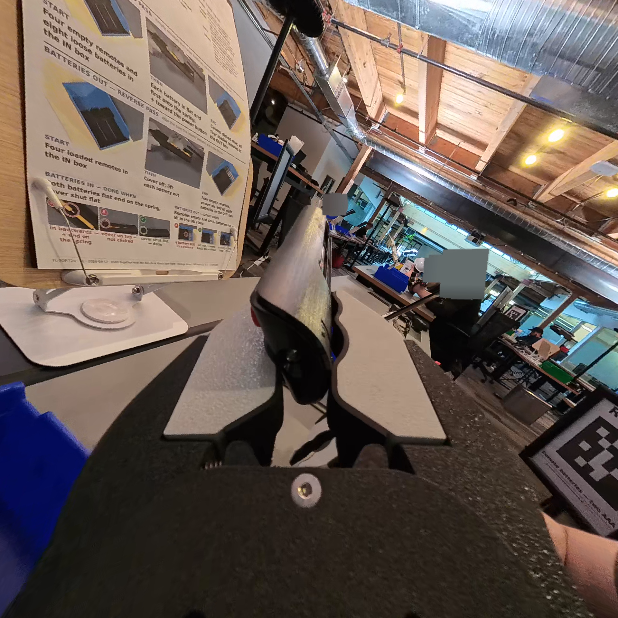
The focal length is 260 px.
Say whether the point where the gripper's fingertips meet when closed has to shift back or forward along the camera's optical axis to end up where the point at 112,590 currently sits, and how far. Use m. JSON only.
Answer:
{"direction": "back", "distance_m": 0.106}

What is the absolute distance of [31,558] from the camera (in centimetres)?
19.4

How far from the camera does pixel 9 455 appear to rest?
19.9cm

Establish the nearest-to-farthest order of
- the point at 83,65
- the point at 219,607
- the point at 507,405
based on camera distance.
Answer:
the point at 219,607 → the point at 83,65 → the point at 507,405

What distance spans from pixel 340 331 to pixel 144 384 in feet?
1.20

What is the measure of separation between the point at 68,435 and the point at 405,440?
23.5 cm

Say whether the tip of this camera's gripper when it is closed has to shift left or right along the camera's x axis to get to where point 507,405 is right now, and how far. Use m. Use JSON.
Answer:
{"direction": "right", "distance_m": 2.833}

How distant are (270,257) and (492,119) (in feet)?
13.57

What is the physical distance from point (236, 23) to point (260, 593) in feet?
20.63

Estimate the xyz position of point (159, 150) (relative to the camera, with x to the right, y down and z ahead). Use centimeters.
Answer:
(-17.9, -19.0, 31.0)

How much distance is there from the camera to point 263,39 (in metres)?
4.63

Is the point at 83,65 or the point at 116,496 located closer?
the point at 116,496

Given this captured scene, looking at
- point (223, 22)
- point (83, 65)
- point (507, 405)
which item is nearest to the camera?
point (83, 65)

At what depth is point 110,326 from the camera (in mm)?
401

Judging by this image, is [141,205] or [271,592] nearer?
[271,592]

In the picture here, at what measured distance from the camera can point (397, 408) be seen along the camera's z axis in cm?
7.0

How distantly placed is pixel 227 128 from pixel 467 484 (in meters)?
0.49

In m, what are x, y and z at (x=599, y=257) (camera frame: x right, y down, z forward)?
(5.103, -0.901, 4.550)

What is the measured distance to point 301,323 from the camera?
72 millimetres

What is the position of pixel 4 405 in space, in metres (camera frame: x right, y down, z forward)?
(-0.221, 0.070, 0.188)

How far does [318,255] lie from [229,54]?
1.573ft

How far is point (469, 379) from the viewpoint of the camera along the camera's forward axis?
3962 millimetres

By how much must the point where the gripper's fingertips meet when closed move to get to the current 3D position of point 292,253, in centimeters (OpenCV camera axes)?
(-0.6, -1.5, -3.9)

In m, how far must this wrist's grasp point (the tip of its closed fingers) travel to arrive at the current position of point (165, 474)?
0.10

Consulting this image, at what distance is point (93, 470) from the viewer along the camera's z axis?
0.06 metres

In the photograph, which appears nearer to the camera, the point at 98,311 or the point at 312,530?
the point at 312,530

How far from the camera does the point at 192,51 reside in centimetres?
33.0
